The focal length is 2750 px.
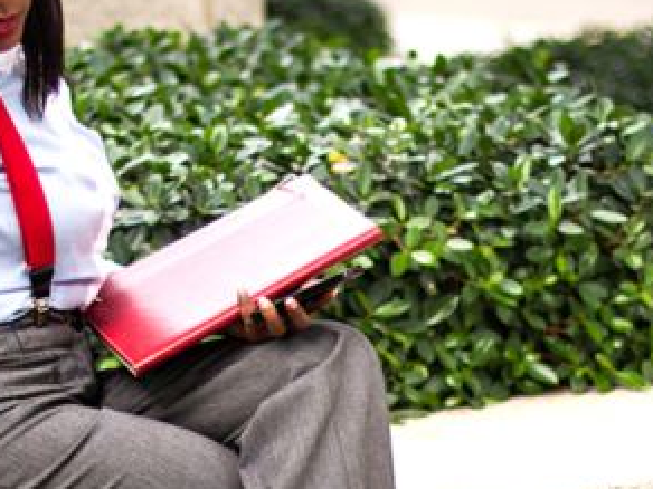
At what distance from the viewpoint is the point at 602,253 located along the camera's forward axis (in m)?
5.19

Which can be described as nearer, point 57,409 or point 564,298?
point 57,409

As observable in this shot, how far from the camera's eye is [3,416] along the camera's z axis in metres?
3.95

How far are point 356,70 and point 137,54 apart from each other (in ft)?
2.14

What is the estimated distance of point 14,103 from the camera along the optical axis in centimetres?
402

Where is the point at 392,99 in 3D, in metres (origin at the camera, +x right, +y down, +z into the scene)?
(0.14, -0.31, 5.94)

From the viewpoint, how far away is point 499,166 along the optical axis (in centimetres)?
526

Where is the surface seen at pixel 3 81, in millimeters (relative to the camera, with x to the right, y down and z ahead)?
(-472, -239, 4024)

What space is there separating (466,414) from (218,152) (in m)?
0.78

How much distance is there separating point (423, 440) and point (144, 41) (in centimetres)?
293

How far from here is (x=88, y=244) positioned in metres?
4.06

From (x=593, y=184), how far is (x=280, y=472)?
5.26 ft

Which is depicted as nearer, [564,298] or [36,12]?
[36,12]

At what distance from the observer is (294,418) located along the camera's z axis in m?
3.89

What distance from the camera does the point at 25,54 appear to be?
406 centimetres

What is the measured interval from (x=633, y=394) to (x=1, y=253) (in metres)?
1.46

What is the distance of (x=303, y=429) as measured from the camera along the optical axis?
3872mm

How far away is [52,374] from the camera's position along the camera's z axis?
4.02m

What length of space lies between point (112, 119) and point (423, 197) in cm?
102

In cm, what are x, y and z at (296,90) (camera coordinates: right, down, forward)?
(-7, -36, 640)
